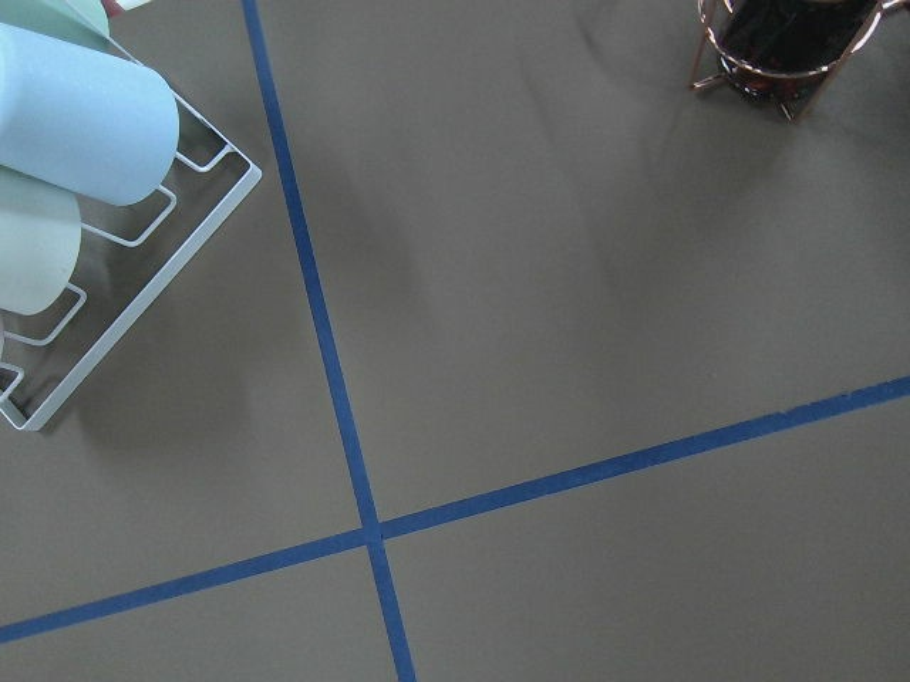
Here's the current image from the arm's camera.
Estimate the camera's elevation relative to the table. Approx. 37.6 centimeters.
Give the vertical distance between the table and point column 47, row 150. Approx. 12.9 centimeters.
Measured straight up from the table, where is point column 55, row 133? Approx. 13.3 centimeters.
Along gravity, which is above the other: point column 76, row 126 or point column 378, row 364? Point column 76, row 126.
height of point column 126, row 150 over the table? Approx. 10.4 centimeters.
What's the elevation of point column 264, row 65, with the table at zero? Approx. 0.0 centimeters.
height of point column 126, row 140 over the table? Approx. 10.7 centimeters.
